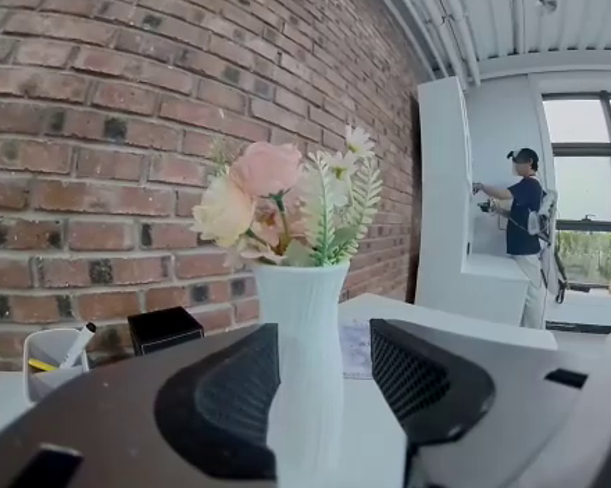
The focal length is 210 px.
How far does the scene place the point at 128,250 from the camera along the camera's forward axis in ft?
0.984

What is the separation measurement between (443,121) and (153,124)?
1.309m

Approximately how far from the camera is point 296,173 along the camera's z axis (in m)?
0.117

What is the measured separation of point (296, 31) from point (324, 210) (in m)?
0.679

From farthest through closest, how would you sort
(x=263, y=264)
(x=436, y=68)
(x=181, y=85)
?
(x=436, y=68), (x=181, y=85), (x=263, y=264)

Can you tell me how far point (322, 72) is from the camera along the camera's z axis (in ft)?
1.740

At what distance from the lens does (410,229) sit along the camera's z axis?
1.126m

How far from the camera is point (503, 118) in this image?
1389mm

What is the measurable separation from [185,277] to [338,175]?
36.1 centimetres

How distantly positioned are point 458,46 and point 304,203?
7.468 ft

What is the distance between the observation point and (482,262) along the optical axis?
1207 mm

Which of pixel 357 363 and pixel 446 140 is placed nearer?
pixel 357 363

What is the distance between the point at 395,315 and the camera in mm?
575

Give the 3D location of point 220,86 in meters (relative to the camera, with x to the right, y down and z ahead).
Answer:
(-0.185, -0.322, 0.349)

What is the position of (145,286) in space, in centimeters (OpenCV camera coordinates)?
(-28.2, 8.1, 32.5)

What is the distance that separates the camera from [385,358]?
0.282 ft

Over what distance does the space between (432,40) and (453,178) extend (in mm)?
1317

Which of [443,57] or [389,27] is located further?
[443,57]

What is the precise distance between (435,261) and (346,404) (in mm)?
1016

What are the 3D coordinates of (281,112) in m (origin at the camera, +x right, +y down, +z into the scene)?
(-0.065, -0.327, 0.461)

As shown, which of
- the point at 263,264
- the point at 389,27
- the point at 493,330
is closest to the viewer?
the point at 263,264

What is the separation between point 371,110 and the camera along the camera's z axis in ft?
2.416

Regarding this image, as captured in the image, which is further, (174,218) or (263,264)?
(174,218)
